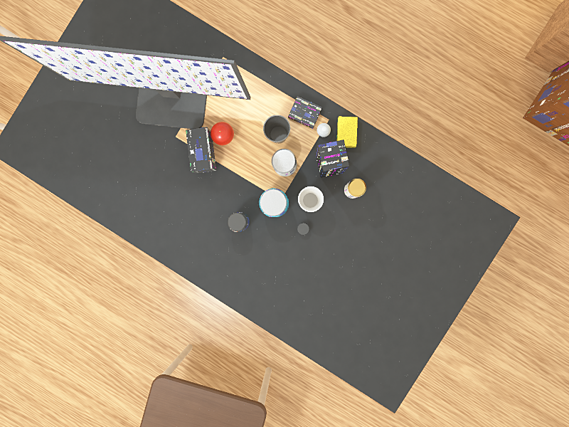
Has the point at (353, 121) got more than 0.7 m of space between it and the camera? -> Yes
need distance the can at (284, 162) to the box at (304, 112) -> 0.19 m
Measure the straight-line distance from the point at (286, 127) to the point at (61, 50). -> 0.65 m
Less than 3 m between the lens and the can at (284, 162)? -> Yes
